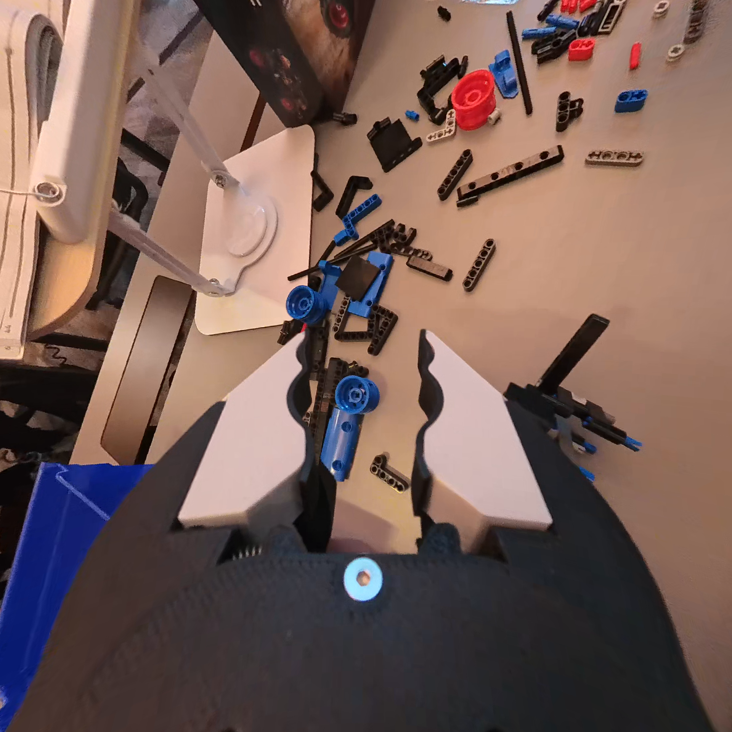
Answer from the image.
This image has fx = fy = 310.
**Question:** If I'm looking through this camera, how far away is the point at [96, 131] (inches)? Reply in plain English.
**Answer:** 7 inches from the camera.

**Question:** The point at [707, 72] — depth (inches)? Reply in plain English.
**Answer:** Approximately 7 inches.

**Question:** Please report the distance between the lens and the beige table at [593, 276]. In inches, please. Reply in plain English.
**Answer:** Approximately 8 inches.

**Question:** Give me the direct distance from the black square tile at [358, 282] to the point at [285, 328]. In inches, please. Reply in plain English.
**Answer:** I get 3 inches.

**Question:** Find the depth of the red wheel hub at [474, 98]. In inches, please. Reply in plain English.
**Answer:** That's 9 inches.

